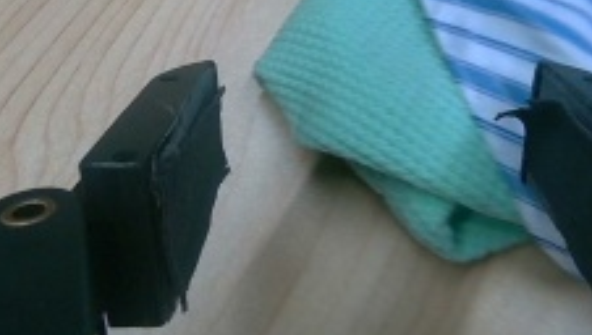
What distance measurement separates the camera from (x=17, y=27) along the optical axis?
151 mm

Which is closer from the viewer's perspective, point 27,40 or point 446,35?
point 446,35

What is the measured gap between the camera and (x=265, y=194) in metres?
0.129

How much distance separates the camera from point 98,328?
6.3cm

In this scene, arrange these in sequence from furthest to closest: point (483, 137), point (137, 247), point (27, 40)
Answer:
point (27, 40) → point (483, 137) → point (137, 247)

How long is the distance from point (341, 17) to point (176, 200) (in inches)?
2.14

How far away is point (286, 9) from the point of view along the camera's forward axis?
0.483ft

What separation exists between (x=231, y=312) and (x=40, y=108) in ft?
0.227

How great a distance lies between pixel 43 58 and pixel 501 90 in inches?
4.44

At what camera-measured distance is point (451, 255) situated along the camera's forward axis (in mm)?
116

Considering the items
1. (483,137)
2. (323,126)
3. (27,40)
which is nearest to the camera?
(483,137)

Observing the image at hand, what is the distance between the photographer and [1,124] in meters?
0.140

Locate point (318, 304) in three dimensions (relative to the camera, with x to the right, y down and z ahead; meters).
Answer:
(0.005, 0.028, 0.119)

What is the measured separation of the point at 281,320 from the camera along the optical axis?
0.119 metres

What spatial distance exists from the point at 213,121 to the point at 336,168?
0.042 m

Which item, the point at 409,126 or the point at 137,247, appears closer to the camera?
the point at 137,247

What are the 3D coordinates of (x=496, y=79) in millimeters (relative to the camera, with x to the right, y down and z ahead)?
(37, -16, 100)

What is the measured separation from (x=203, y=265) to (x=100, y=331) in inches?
2.36

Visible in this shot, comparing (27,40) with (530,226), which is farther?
(27,40)

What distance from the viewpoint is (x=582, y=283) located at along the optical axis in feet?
0.383

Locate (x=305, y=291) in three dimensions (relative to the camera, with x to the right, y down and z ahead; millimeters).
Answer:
(2, 25, 120)

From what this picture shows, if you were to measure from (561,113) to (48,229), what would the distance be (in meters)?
0.074

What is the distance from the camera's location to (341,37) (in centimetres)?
11.6
